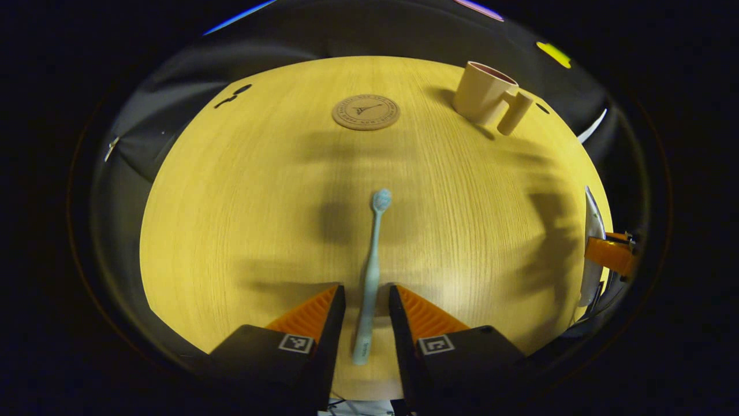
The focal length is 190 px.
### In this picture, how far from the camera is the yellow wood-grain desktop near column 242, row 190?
The range from the camera to the yellow wood-grain desktop near column 242, row 190 is 18.0 centimetres.

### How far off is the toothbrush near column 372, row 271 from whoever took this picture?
The camera sees the toothbrush near column 372, row 271 at a depth of 14.3 centimetres.

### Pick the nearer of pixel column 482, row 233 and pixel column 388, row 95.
Checking pixel column 482, row 233 against pixel column 388, row 95, the one with less depth is pixel column 482, row 233.

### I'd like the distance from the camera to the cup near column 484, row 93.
The estimated depth of the cup near column 484, row 93 from the camera is 15.5 centimetres.

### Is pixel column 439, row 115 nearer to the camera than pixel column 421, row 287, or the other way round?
For pixel column 421, row 287 versus pixel column 439, row 115, closer to the camera is pixel column 421, row 287.

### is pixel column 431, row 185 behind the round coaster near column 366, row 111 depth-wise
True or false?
false

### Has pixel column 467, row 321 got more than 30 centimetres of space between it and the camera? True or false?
false

